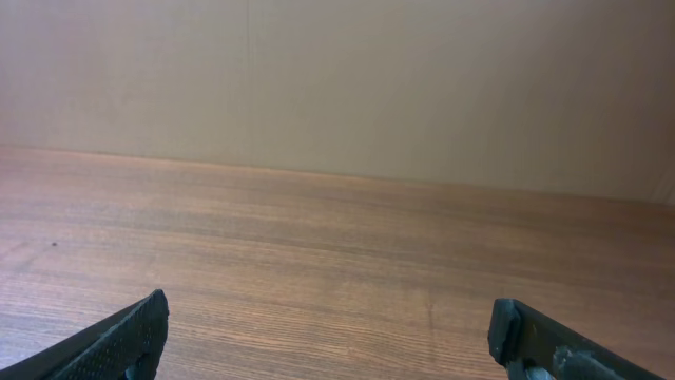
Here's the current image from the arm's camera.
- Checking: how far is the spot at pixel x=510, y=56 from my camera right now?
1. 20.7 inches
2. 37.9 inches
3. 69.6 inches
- 1
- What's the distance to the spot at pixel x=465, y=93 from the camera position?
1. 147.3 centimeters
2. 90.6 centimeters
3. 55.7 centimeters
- 3
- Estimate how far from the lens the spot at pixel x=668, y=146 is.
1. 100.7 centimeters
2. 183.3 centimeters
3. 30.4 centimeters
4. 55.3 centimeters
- 4
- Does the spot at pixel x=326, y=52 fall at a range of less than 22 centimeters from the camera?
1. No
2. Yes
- 1
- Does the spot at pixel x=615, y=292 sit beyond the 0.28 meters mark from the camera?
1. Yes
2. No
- 1
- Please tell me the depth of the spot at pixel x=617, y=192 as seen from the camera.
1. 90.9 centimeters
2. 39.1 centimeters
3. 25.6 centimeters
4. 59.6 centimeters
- 4
